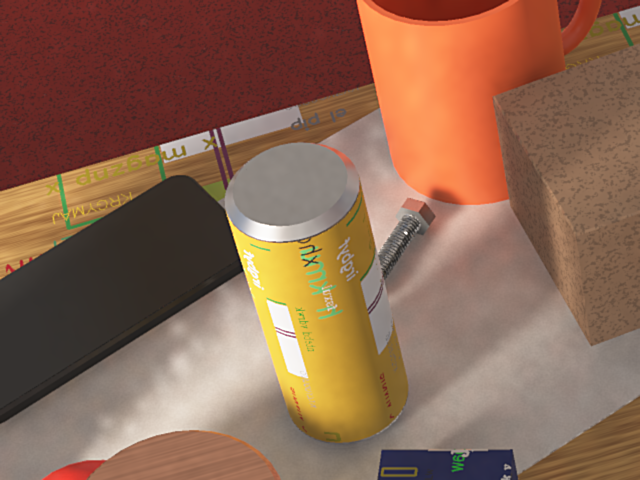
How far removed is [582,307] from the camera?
85.6 cm

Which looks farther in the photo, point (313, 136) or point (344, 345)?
point (313, 136)

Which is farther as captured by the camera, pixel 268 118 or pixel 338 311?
pixel 268 118

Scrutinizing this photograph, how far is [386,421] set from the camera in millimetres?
851

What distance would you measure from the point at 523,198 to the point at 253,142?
6.37 inches

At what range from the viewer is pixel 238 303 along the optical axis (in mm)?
924

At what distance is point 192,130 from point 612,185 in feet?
4.227

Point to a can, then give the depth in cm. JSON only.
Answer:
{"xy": [319, 290], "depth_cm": 78.3}

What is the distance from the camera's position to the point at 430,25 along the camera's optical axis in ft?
2.829

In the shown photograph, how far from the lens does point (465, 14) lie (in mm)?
966

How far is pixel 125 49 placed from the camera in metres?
2.203

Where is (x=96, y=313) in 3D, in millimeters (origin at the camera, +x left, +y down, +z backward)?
(102, 34, -925)

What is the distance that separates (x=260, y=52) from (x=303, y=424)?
1336 millimetres

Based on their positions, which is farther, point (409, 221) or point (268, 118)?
point (268, 118)

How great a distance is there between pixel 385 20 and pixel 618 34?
0.176 metres

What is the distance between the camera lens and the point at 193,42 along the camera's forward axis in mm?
2190

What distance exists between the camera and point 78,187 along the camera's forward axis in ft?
3.276

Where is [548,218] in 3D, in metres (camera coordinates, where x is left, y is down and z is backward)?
(-0.097, -0.009, -0.859)
